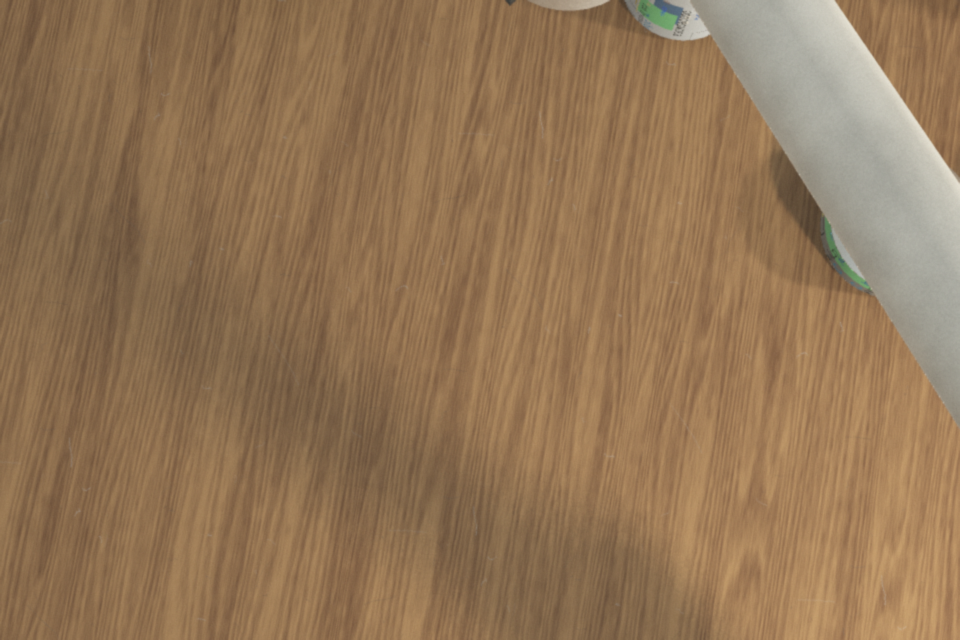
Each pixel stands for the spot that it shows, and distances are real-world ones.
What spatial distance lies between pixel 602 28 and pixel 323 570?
0.37 metres

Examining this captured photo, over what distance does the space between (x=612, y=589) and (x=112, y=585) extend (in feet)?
0.96

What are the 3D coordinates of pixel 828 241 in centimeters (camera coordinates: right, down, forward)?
(20.6, -4.6, 90.5)

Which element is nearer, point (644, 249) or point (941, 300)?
point (941, 300)

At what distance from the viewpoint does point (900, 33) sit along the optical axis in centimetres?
94.1

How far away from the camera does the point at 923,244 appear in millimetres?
458

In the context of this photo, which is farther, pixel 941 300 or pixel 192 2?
pixel 192 2

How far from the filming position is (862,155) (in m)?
0.47

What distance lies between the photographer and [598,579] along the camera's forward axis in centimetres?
89.8

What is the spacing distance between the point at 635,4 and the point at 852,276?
0.680ft

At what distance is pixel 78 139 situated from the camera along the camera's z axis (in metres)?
0.93

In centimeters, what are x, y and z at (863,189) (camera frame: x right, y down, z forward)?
(11.8, -4.0, 47.0)

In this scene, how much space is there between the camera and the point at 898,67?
938 millimetres

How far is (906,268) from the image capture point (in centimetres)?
46.0

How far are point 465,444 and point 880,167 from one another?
18.66 inches

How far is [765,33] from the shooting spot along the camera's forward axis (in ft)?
1.62

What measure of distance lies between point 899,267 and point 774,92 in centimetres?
7.3

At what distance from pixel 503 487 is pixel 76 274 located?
0.940 feet

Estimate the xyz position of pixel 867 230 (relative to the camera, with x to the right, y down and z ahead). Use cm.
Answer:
(11.9, -2.7, 47.0)

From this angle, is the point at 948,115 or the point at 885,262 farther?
the point at 948,115

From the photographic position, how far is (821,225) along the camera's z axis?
0.92m
